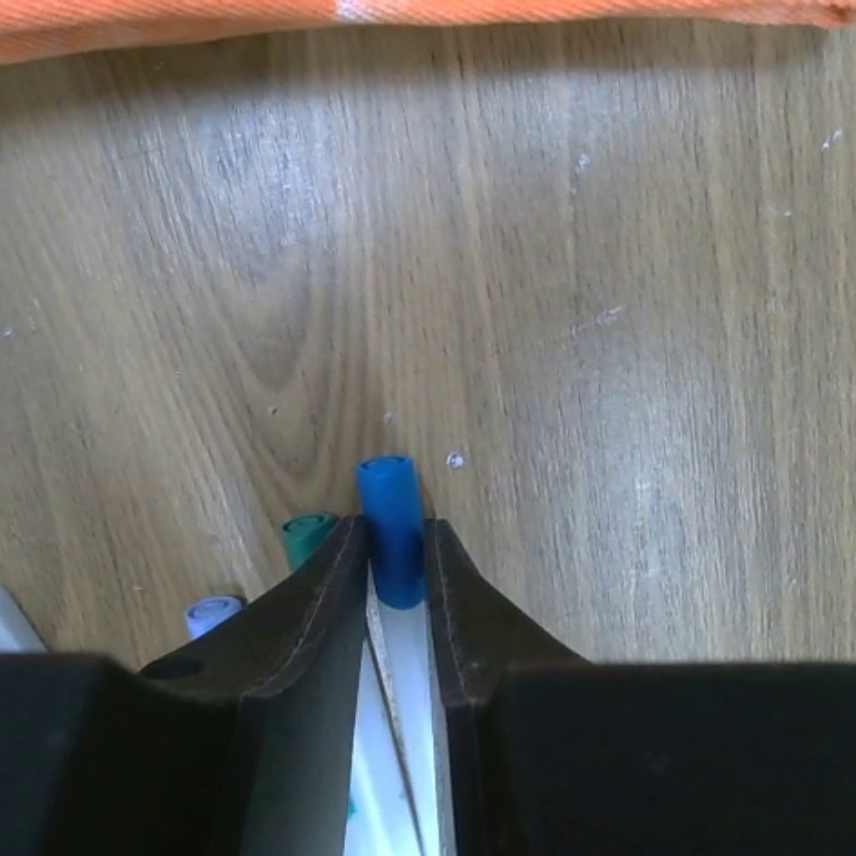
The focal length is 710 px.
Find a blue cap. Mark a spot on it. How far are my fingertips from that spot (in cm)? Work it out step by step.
Where the fingertips would meet: at (395, 533), depth ≈ 14.9 cm
Blue cap: at (387, 479), depth ≈ 14.3 cm
Ahead = object depth - fingertip depth = 14.3 - 14.9 = -0.6 cm
Right of the fingertips ≈ -0.1 cm
Down from the fingertips ≈ -1.2 cm
Total distance = √(ahead² + right² + down²) = √((-0.6)² + (-0.1)² + (-1.2)²) = 1.3 cm
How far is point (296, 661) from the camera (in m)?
0.077
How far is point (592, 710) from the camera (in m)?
0.032
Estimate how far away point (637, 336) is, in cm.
14.7
